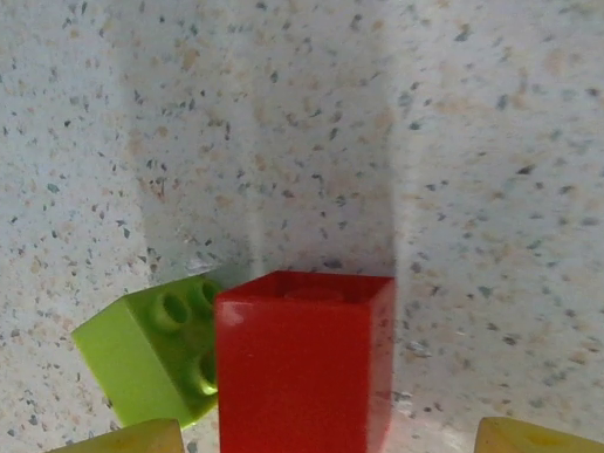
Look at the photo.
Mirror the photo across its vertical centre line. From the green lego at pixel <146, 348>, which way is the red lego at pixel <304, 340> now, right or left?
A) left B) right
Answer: A) left
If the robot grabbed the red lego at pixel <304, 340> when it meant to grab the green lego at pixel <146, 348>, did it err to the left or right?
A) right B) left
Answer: A) right
